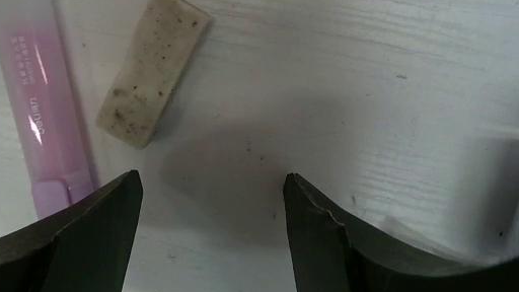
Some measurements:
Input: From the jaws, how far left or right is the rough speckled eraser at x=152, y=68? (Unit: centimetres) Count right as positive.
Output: -2.0
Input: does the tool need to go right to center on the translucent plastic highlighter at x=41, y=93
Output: no
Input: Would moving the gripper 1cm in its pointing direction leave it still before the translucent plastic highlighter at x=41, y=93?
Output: yes
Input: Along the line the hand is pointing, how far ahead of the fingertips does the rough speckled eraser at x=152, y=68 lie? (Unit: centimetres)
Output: 2.3
